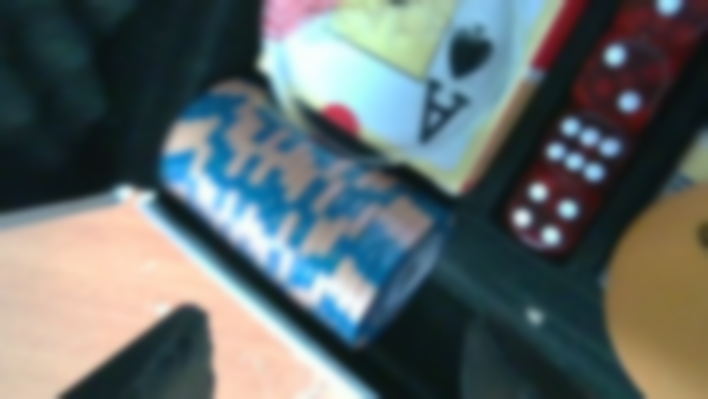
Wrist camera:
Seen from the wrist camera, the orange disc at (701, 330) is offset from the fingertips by 2.4 inches right.
